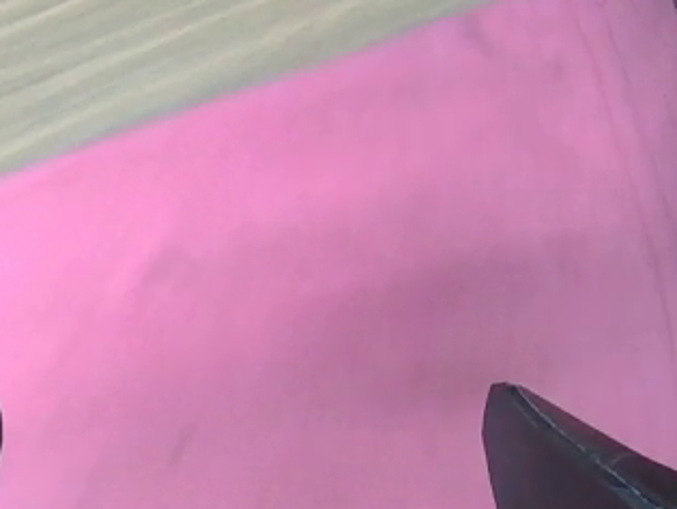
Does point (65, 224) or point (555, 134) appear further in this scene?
point (65, 224)

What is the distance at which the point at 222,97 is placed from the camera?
0.253 m

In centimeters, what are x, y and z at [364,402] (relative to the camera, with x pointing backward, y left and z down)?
(-24.7, -0.7, 4.3)

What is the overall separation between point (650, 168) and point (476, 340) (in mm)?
64

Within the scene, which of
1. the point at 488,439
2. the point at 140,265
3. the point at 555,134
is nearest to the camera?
the point at 488,439

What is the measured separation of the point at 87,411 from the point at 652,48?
0.195 meters

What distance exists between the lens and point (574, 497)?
107 millimetres

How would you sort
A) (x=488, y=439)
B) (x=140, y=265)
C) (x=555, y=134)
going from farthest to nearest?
1. (x=140, y=265)
2. (x=555, y=134)
3. (x=488, y=439)

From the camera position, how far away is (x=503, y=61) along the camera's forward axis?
23.8 centimetres

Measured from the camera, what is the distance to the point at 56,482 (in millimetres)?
266

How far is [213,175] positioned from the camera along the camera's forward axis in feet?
0.834

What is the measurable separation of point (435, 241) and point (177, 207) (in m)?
0.078

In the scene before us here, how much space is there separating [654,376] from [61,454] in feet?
0.589

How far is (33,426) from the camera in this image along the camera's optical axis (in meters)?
0.267

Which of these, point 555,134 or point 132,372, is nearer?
point 555,134

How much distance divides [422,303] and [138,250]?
88mm

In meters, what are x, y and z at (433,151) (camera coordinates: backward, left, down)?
(-0.242, -0.026, -0.029)

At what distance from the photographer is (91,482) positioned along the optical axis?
26.4cm

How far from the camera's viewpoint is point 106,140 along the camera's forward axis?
0.854 ft

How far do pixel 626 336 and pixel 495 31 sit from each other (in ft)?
0.295

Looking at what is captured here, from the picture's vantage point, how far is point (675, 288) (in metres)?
0.231

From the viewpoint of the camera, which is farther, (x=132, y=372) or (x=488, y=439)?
(x=132, y=372)

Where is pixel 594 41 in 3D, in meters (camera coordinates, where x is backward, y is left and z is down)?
(-0.233, -0.067, -0.056)
